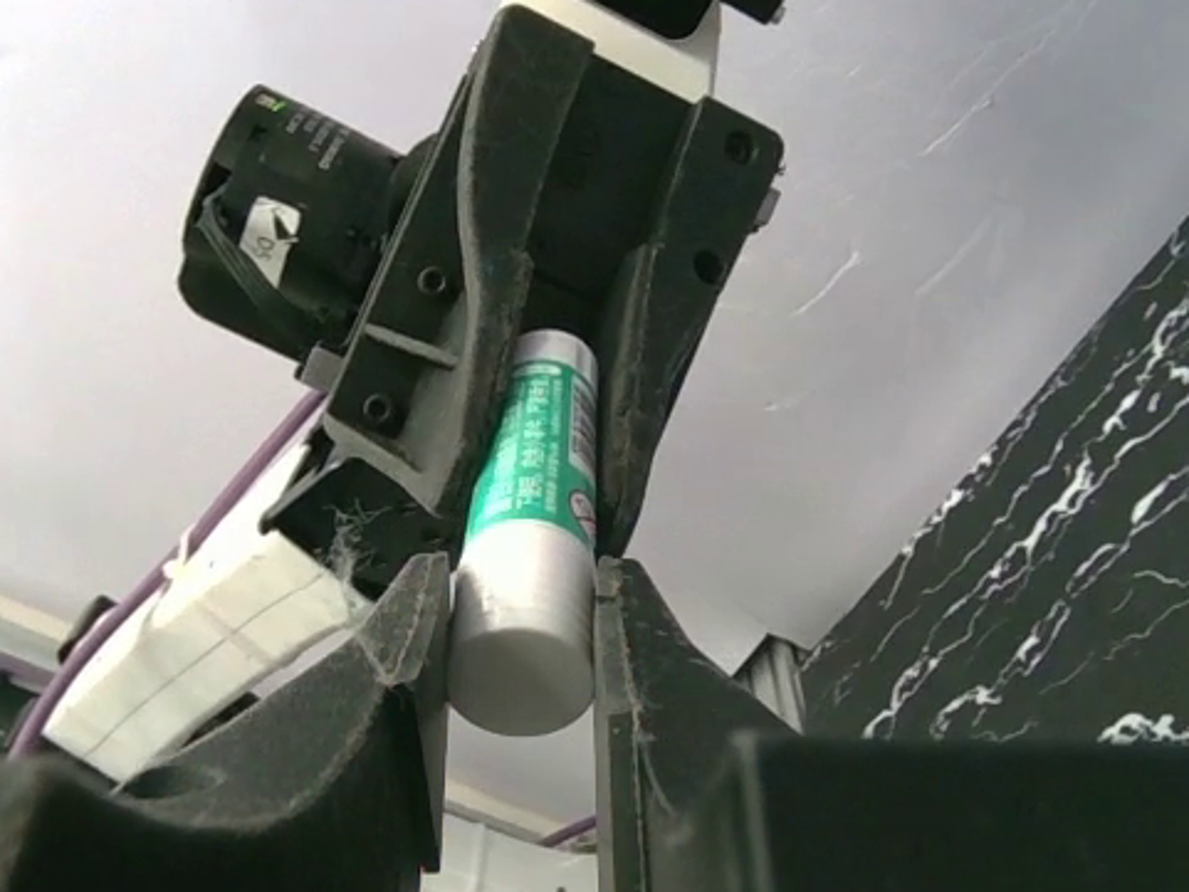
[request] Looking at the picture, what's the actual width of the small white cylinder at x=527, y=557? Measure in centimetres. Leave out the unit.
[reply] 1.8
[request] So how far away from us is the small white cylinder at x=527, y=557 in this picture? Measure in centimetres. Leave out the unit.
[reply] 14.2
